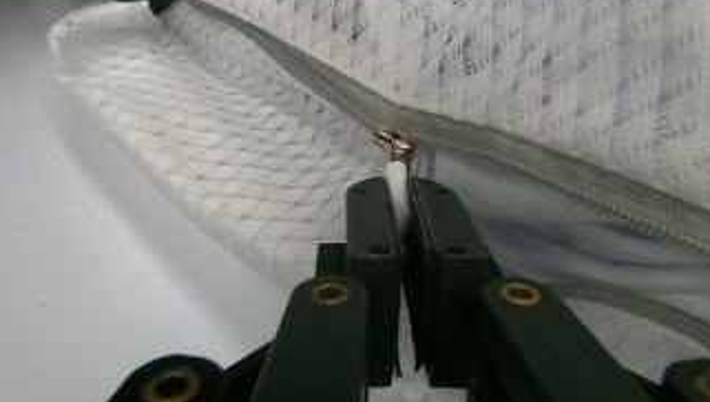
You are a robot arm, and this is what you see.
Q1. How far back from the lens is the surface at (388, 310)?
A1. 7.9 cm

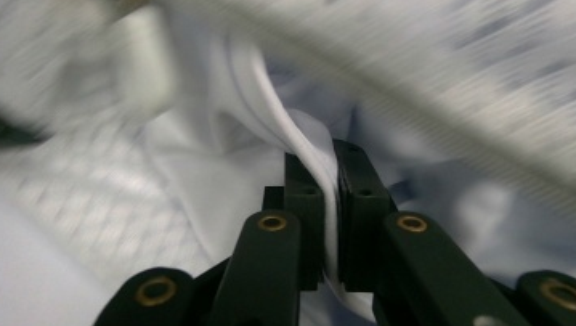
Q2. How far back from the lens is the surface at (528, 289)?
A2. 6.3 cm

